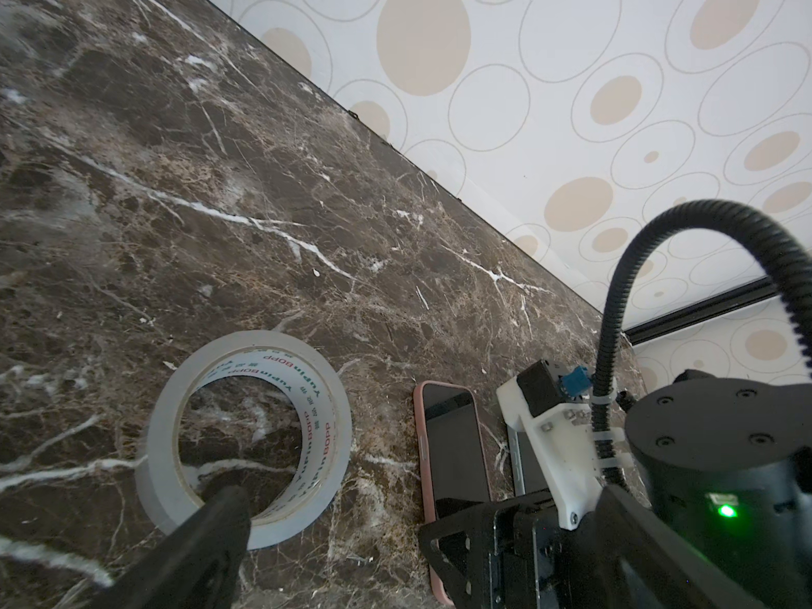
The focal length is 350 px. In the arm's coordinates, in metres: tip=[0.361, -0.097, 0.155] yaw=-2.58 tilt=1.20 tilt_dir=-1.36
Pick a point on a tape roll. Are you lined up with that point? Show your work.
Tape roll: pixel (269, 356)
Spot straight below the gripper: (274, 528)
Offset right in the picture ~ -0.018 m
Offset up in the picture ~ 0.078 m
Picture right, in the arm's axes = (cos(yaw), sin(yaw)) = (cos(-2.58), sin(-2.58)) = (-0.846, -0.533)
Picture up, in the arm's axes = (-sin(yaw), cos(yaw)) = (0.533, -0.846)
Move = offset right * picture right + offset up * picture up = -0.018 * (-0.846, -0.533) + 0.078 * (0.533, -0.846) = (0.057, -0.056) m
Target = tip + move = (0.361, -0.097) + (0.057, -0.056) = (0.418, -0.153) m
Distance to move = sqrt(0.057**2 + (-0.056)**2) = 0.080 m
Lined up (within 0.02 m)? 0.080 >= 0.02, so no
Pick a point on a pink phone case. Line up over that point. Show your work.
Pink phone case: pixel (417, 393)
Spot straight below the gripper: (274, 528)
Offset right in the picture ~ 0.120 m
Offset up in the picture ~ 0.103 m
Picture right, in the arm's axes = (cos(yaw), sin(yaw)) = (cos(-2.58), sin(-2.58)) = (-0.846, -0.533)
Picture up, in the arm's axes = (-sin(yaw), cos(yaw)) = (0.533, -0.846)
Move = offset right * picture right + offset up * picture up = 0.120 * (-0.846, -0.533) + 0.103 * (0.533, -0.846) = (-0.047, -0.151) m
Target = tip + move = (0.361, -0.097) + (-0.047, -0.151) = (0.314, -0.248) m
Distance to move = sqrt((-0.047)**2 + (-0.151)**2) = 0.158 m
Lined up to begin with (within 0.02 m)? 0.158 >= 0.02, so no
